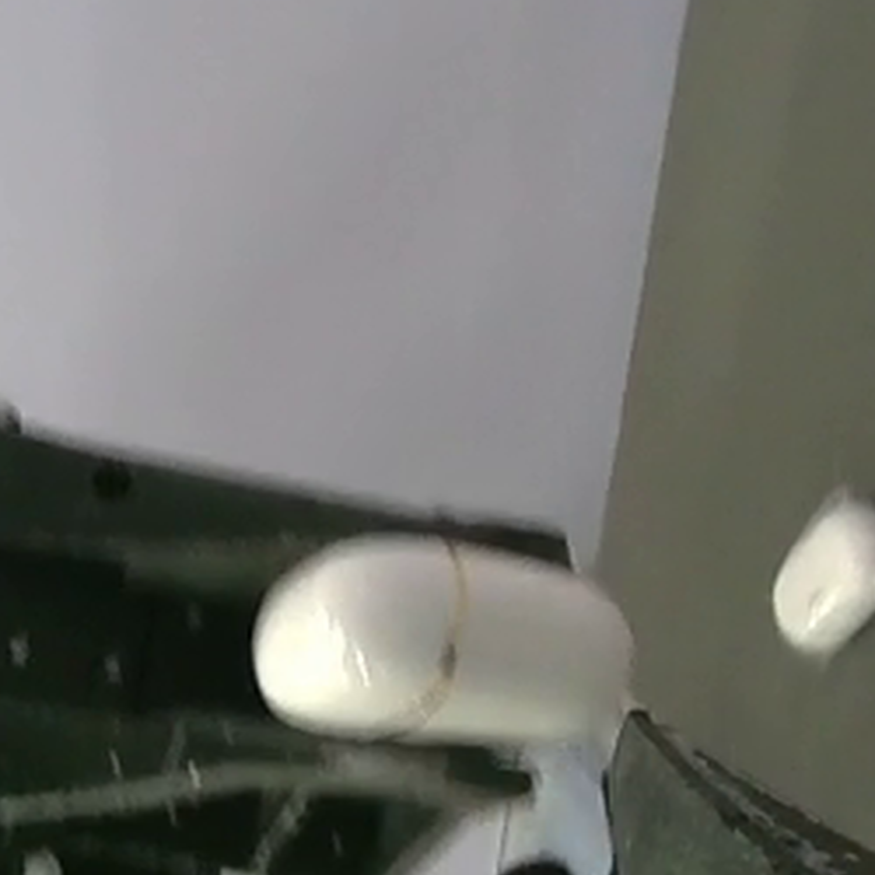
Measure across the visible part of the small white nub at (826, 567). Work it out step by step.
Actual span ≈ 3.9 cm
Opposite edges: (798, 539), (872, 613)
Span in the image = √((872 - 798)² + (613 - 539)²) = 105 px
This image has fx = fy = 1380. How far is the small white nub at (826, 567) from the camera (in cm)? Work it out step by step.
Depth = focal length × actual span / span in the image = 1380 × 3.9 / 105 = 51.3 cm
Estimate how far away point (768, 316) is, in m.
0.59
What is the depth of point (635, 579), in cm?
72.2
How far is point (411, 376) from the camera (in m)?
0.76
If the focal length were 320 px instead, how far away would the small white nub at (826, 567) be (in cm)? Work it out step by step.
Depth = focal length × actual span / span in the image = 320 × 3.9 / 105 = 11.9 cm
